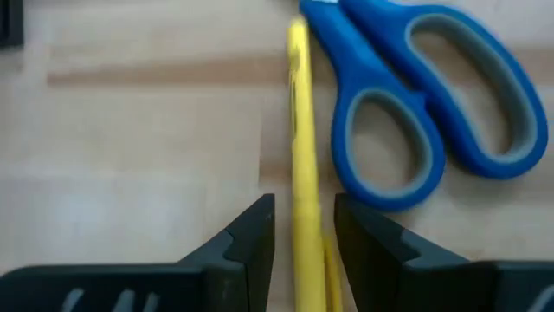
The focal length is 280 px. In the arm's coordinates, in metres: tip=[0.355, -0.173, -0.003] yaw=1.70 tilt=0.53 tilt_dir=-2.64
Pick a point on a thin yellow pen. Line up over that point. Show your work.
Thin yellow pen: at (301, 130)
Where the gripper would land: (309, 203)
Offset right in the image ≈ -0.001 m
Offset up in the image ≈ 0.027 m
Image right, in the arm's axes = (cos(yaw), sin(yaw)) = (cos(1.70), sin(1.70)) = (-0.129, 0.992)
Image up, in the arm's axes = (-sin(yaw), cos(yaw)) = (-0.992, -0.129)
Move = offset right × image right + offset up × image up = -0.001 × (-0.129, 0.992) + 0.027 × (-0.992, -0.129) = (-0.027, -0.004) m
Target = tip + move = (0.355, -0.173) + (-0.027, -0.004) = (0.328, -0.177) m
Length of the move = √((-0.027)² + (-0.004)²) = 0.027 m
Already lined up (within 0.02 m)? 0.027 ≥ 0.02, so no
